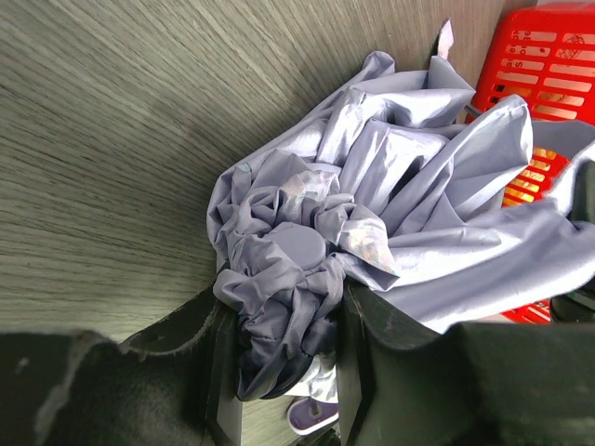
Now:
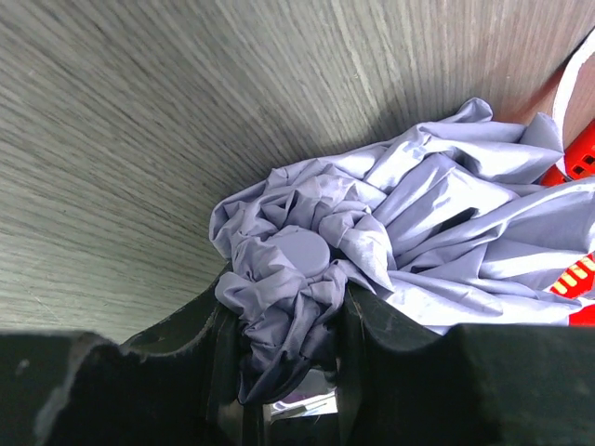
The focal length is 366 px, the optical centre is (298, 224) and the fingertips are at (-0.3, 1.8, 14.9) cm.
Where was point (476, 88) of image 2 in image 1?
[365, 52]
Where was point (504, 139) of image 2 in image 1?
[415, 86]
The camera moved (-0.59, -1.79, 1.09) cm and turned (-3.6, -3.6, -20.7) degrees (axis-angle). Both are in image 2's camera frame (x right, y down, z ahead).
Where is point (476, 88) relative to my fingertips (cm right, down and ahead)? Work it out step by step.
Same point in image 1: (365, 52)
Lens distortion: small
Without the rotation = (365, 52) rotated by (3.6, 3.6, 20.7) degrees = (455, 61)
Disparity in y = 61 - 88 = -27 px
Pixels from centre = 61 - 224 = -163 px
Depth = (focal length · move down - pixels from centre · move ahead) / disparity = (366 · (-1.79) - (-163) · 1.09) / (-27) = (-655.14 - (-177.67)) / (-27) = -477.47 / (-27) = 17.7 cm
Right of the camera ≈ 8.7 cm
Down from the camera ≈ -6.7 cm
Offset = (right, down, depth) - fingertips = (8.7, -6.7, 17.7) - (-0.3, 1.8, 14.9) = (9.0, -8.5, 2.8) cm
Is that point where the fingertips would close? no
